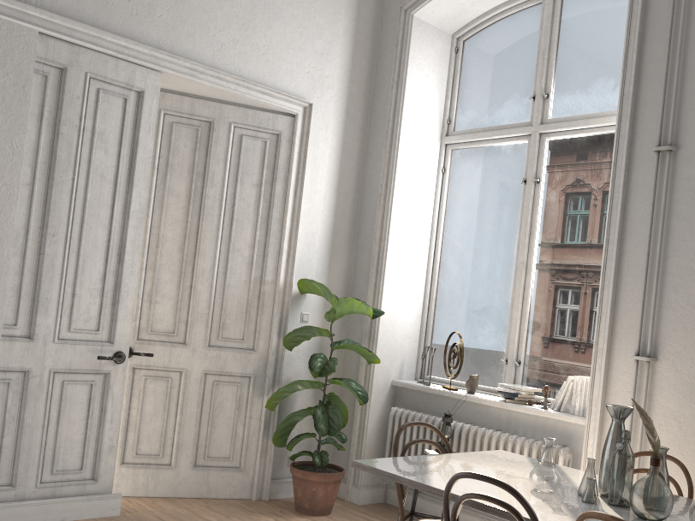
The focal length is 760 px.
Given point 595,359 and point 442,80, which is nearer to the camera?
point 595,359

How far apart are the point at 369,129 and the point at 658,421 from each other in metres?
3.16

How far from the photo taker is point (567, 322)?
5.09 metres

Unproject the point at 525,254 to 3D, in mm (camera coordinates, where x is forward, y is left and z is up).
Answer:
(5373, -1265, 42)

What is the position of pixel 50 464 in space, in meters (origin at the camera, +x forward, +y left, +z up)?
(4.49, 1.77, -1.21)

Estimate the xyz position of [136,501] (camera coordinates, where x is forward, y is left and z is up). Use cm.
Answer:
(506, 142, -162)

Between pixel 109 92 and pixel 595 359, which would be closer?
pixel 595 359

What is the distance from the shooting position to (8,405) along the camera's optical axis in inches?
170

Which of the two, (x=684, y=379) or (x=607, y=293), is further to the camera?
(x=607, y=293)

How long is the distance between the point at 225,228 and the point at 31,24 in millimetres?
1807

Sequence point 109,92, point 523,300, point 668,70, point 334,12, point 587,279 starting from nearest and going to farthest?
point 668,70 → point 109,92 → point 587,279 → point 523,300 → point 334,12

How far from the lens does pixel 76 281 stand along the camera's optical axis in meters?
4.57

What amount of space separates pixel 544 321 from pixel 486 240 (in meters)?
0.80

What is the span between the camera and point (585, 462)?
4.31 meters

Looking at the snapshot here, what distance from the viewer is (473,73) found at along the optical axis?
19.7ft

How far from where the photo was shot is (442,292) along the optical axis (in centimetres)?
595

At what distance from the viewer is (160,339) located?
17.3 ft

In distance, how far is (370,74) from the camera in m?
6.08

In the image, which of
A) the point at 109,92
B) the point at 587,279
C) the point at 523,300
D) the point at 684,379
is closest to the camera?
the point at 684,379

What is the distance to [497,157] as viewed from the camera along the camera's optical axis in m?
5.72

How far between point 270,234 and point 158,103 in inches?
46.7

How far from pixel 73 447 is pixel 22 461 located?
31cm

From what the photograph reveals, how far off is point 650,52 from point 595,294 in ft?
5.05
